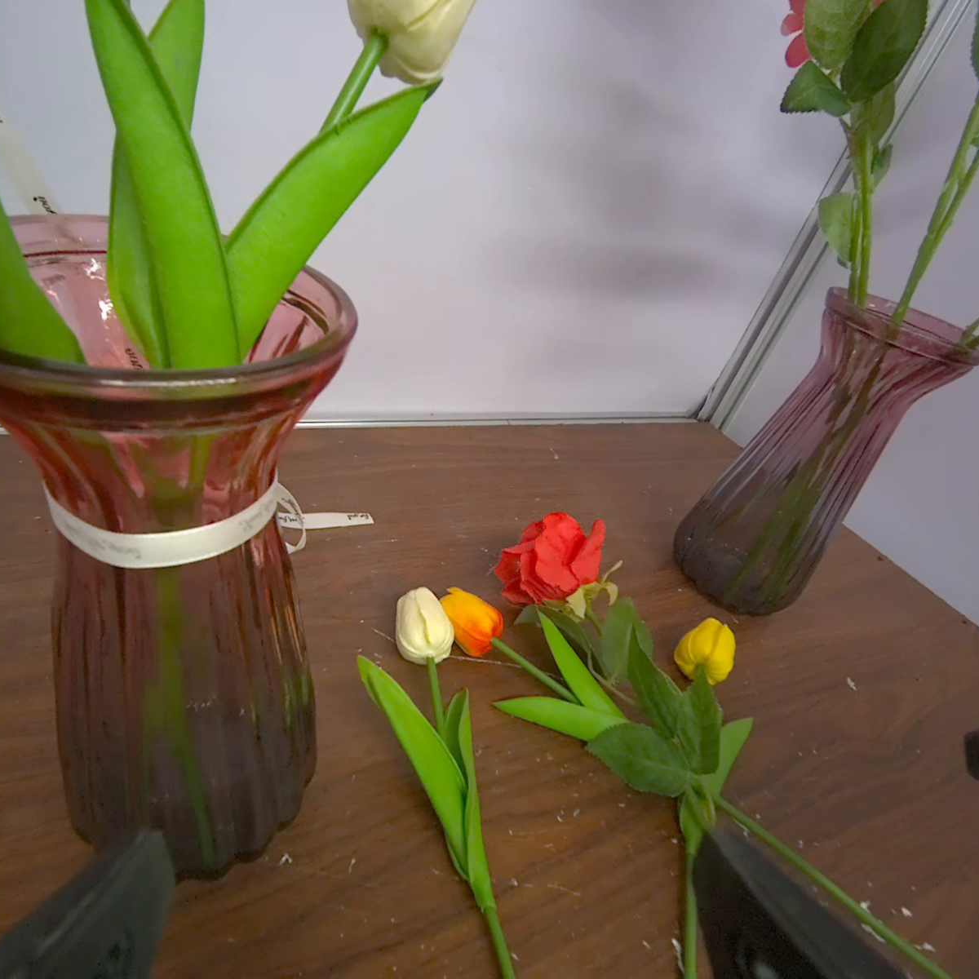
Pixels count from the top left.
Counting pixel columns from the left edge, does the yellow tulip at (703,647) come after the middle column?
Yes.

Spin the picture a full turn in its own plane. Which side of the orange tulip at (475,617) is the yellow tulip at (703,647) on then, right or left?
Right.

Comparing closeness to the camera, which of these claims is accurate: the cream tulip at (420,42) is nearer or the yellow tulip at (703,647) is nearer?
The cream tulip is nearer.

